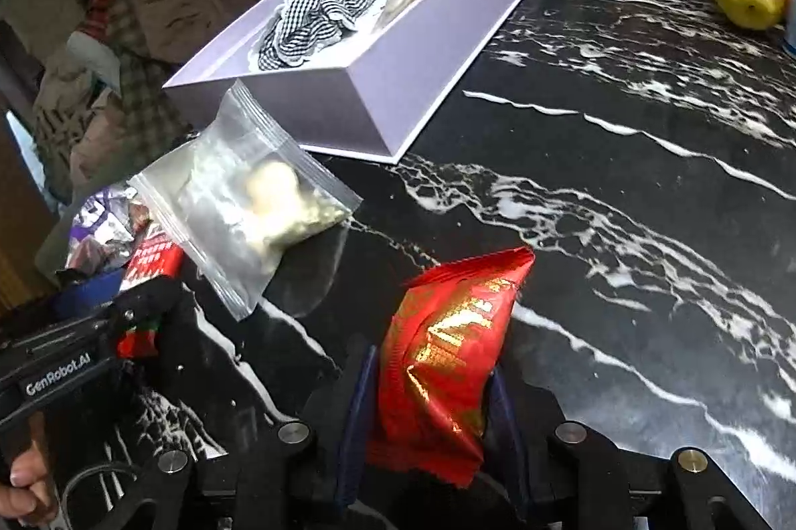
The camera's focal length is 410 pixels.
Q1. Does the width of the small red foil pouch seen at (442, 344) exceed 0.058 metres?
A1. no

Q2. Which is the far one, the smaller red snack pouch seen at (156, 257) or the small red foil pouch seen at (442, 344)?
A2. the smaller red snack pouch

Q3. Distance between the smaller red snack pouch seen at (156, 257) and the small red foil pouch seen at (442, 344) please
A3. ~20.2 centimetres

